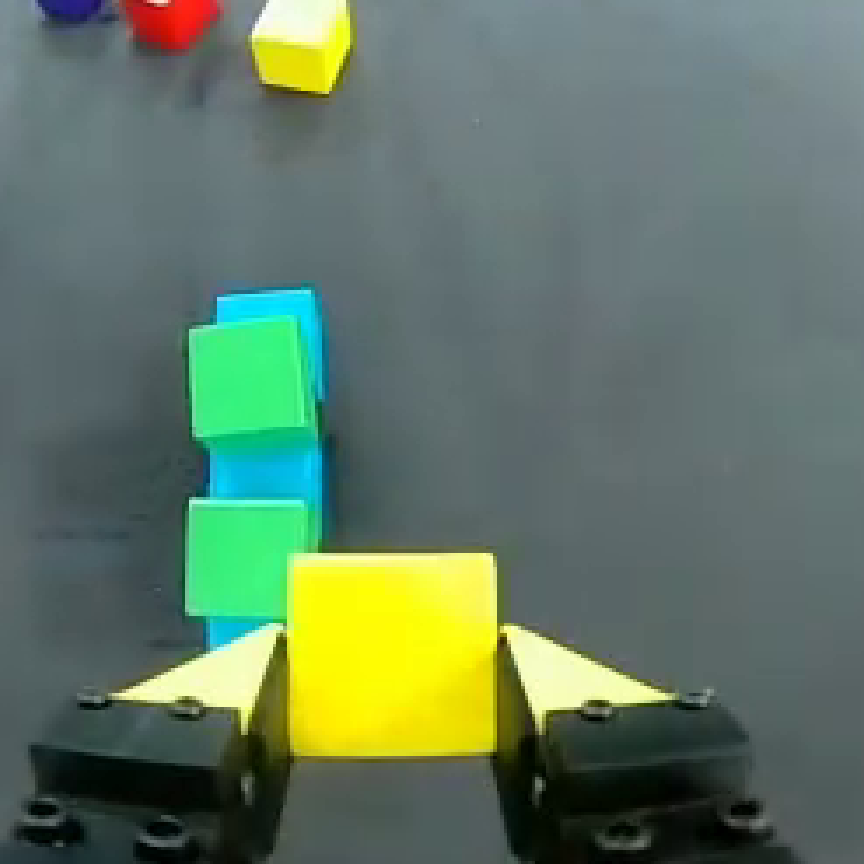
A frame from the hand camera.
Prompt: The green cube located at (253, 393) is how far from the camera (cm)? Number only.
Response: 18.8

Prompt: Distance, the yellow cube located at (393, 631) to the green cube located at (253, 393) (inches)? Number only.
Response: 3.7

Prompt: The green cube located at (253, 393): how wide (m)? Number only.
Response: 0.032

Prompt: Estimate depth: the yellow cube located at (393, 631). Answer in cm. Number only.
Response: 10.7

